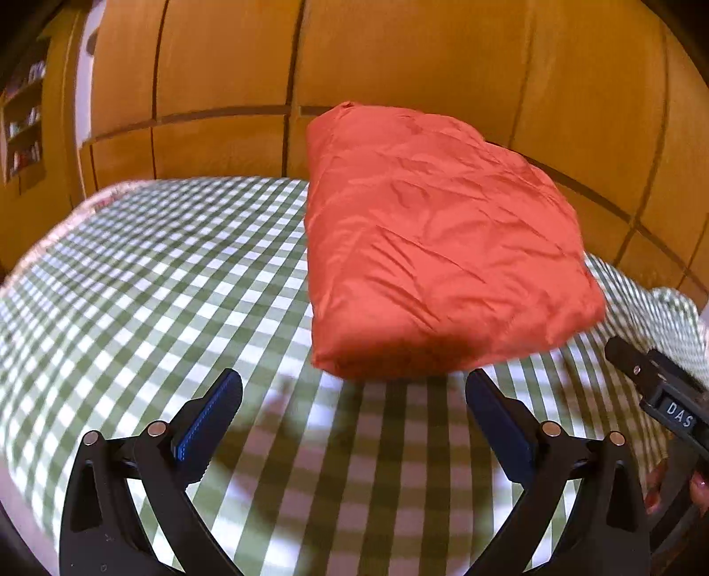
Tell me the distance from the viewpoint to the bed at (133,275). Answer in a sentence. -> The depth is 21.8 centimeters.
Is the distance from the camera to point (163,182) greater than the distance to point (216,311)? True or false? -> true
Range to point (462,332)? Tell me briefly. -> Maybe 14.3 centimeters.
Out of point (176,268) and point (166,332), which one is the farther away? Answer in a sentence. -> I'd go with point (176,268).
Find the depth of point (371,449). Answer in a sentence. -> The depth is 13.6 centimeters.
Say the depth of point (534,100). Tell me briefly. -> Maybe 33.8 centimeters.
